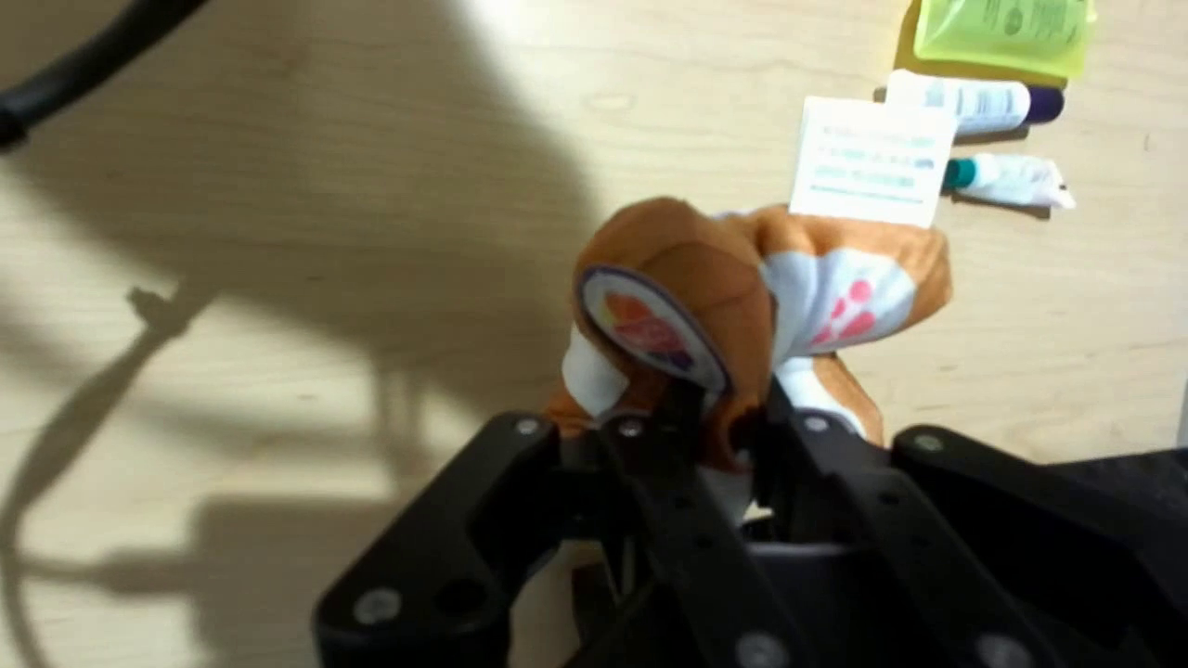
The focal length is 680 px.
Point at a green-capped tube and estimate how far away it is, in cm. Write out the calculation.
Location: (1016, 179)
Endpoints: (1008, 205), (1012, 155)
Apparent size = √((1012 - 1008)² + (205 - 155)²) = 50 px
True size ≈ 2.2 cm
Distance from the camera = focal length · true size / apparent size = 680 · 2.2 / 50 = 29.9 cm
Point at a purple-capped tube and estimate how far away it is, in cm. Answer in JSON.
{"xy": [974, 100], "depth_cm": 27.2}
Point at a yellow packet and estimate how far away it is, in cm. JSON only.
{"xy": [1007, 38], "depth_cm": 27.7}
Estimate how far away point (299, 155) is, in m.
0.210
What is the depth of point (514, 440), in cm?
12.2
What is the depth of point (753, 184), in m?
0.264
